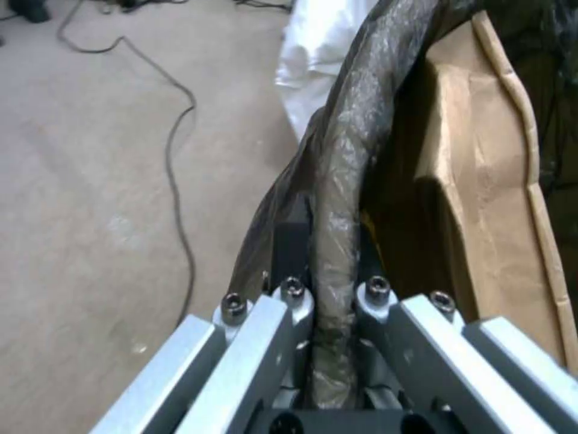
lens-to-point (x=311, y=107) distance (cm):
66
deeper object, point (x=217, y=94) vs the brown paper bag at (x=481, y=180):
point (x=217, y=94)
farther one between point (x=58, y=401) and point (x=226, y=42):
point (x=226, y=42)
